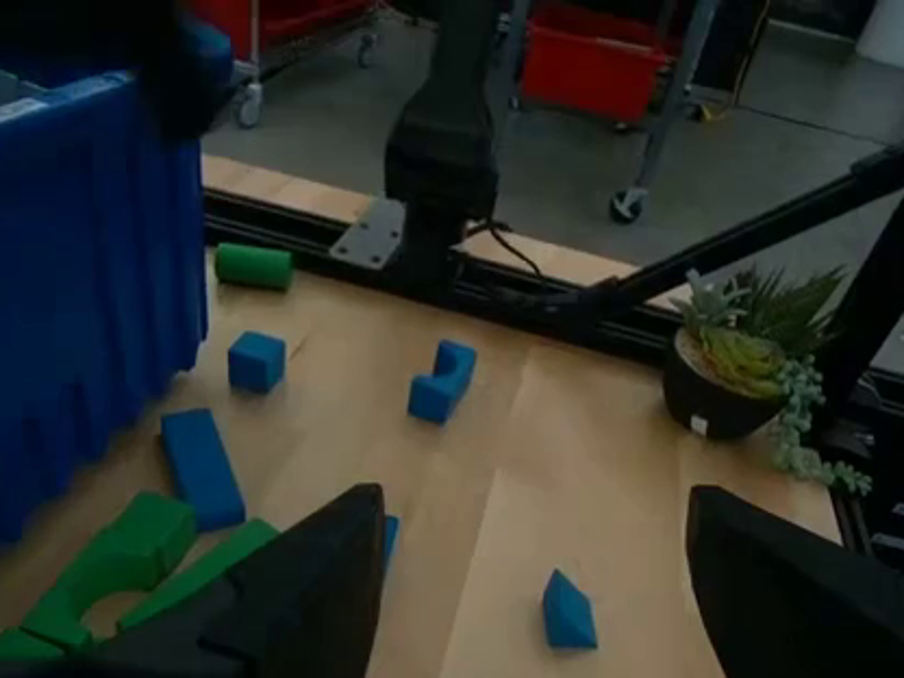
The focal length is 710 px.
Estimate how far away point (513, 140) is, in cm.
319.3
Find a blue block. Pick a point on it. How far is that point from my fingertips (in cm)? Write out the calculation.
Where the fingertips would meet: at (544, 520), depth ≈ 11.0 cm
Blue block: at (201, 468), depth ≈ 41.1 cm
Ahead = object depth - fingertip depth = 41.1 - 11.0 = 30.1 cm
Right of the fingertips ≈ -17.3 cm
Down from the fingertips ≈ 2.2 cm
Distance = sqrt(ahead^2 + right^2 + down^2) = sqrt(30.1^2 + (-17.3)^2 + 2.2^2) = 34.8 cm
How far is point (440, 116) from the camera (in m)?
0.53
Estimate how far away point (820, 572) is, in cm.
7.6
